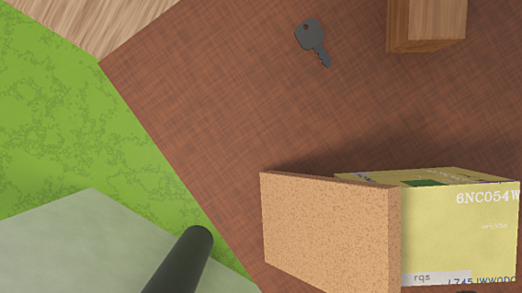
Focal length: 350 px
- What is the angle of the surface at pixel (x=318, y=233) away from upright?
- 34°
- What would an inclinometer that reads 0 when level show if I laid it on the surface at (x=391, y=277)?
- 32°
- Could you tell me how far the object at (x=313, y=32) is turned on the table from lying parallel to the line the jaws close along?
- 59°
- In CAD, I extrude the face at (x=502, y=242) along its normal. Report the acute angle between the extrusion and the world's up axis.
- 0°
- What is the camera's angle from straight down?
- 3°
